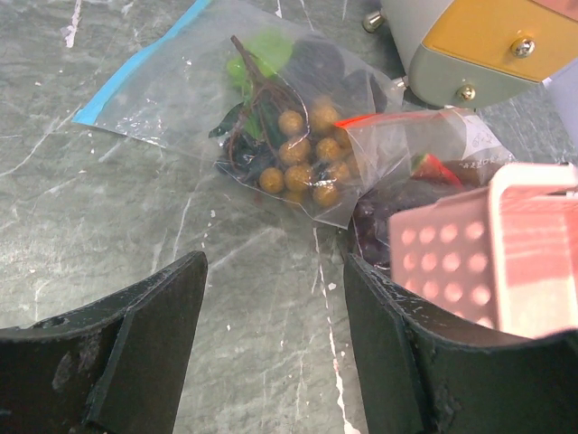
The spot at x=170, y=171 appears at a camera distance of 12.3in.
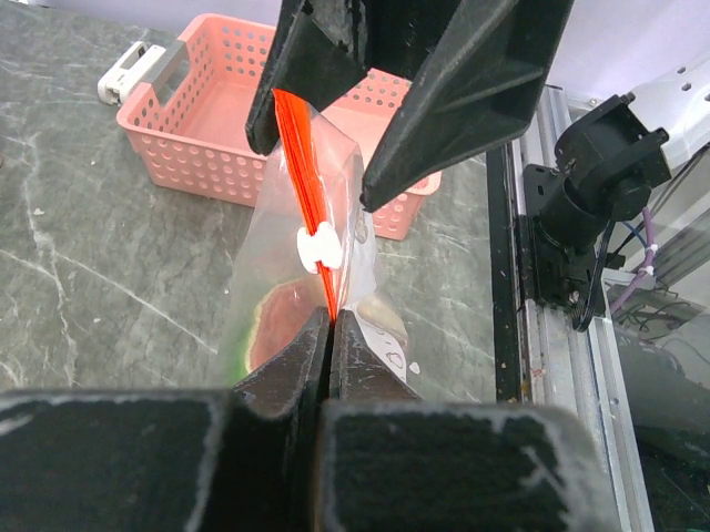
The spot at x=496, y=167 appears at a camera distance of 21.3in.
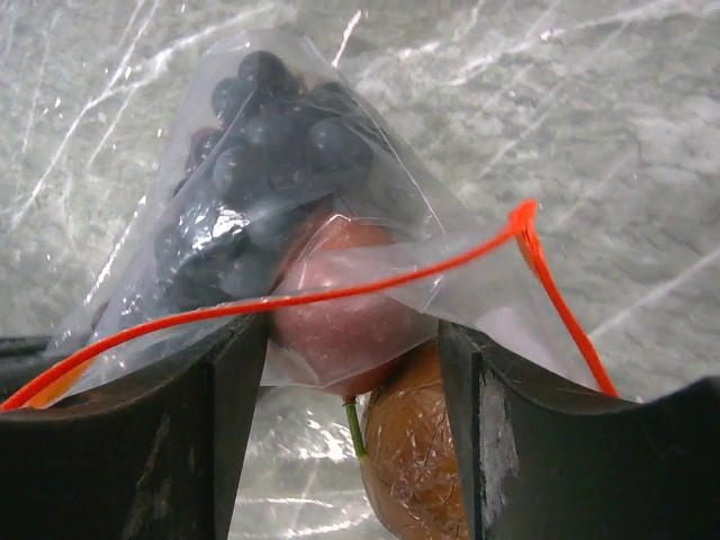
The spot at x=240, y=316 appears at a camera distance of 5.4in.
